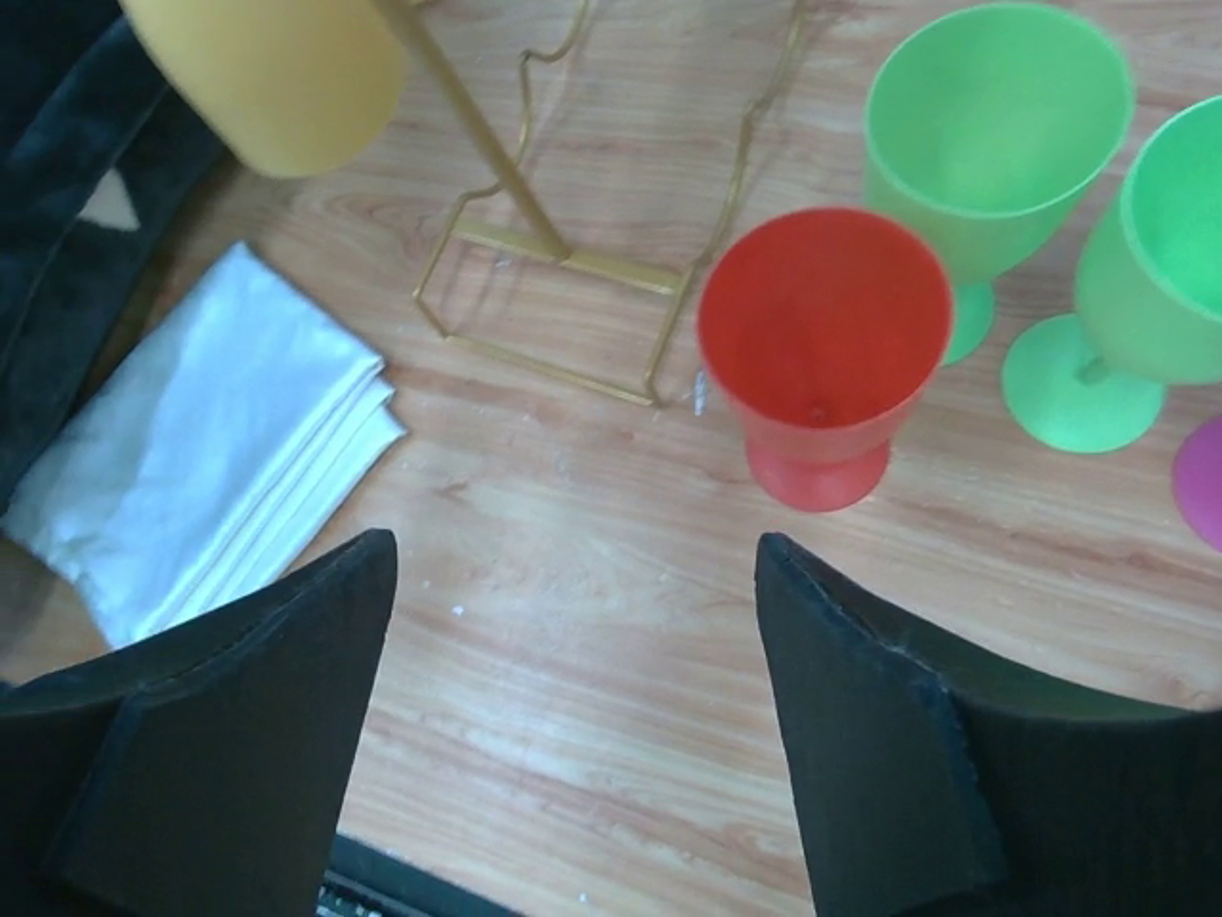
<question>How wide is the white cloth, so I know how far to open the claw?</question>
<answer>about 23.4 centimetres</answer>
